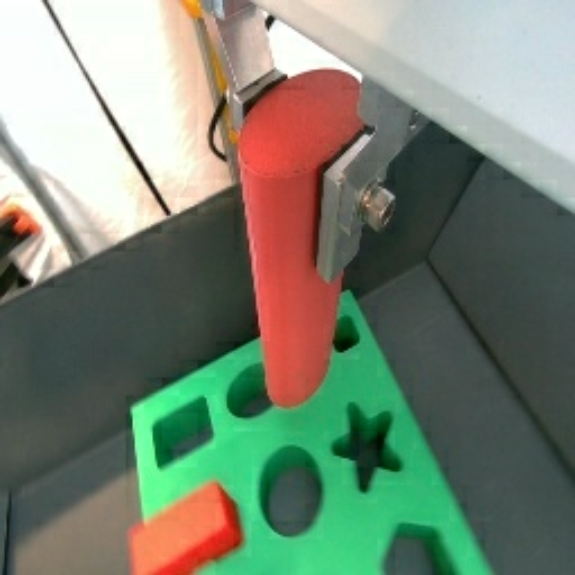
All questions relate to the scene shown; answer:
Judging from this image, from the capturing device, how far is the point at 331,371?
322mm

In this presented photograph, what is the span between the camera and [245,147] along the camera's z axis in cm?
12.4

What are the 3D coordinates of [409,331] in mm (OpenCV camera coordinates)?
(142, 36, 385)

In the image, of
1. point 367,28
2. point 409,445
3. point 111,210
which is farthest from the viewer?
point 111,210

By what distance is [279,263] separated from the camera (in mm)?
145

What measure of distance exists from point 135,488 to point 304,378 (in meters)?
0.233

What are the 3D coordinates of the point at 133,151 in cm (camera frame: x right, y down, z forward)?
(-13.3, -9.2, 31.4)

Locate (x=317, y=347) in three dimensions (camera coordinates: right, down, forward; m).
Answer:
(0.021, 0.025, 0.196)

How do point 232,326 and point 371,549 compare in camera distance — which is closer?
point 371,549

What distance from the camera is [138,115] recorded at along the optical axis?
1.085ft

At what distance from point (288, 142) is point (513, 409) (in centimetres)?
33.3

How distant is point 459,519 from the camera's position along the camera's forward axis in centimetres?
25.7

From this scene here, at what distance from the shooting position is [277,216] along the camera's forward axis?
128mm

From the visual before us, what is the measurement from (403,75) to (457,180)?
355 millimetres

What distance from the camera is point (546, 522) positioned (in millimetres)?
293

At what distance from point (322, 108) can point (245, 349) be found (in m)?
0.238

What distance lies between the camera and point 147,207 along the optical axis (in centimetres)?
38.1

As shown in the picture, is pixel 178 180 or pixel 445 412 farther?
pixel 178 180

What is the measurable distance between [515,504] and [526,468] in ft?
0.092

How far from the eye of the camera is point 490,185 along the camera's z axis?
36.7 cm

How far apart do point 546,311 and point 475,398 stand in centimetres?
8.9

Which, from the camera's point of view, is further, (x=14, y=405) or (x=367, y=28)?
(x=14, y=405)

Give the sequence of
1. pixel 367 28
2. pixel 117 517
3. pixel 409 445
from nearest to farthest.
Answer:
pixel 367 28
pixel 409 445
pixel 117 517
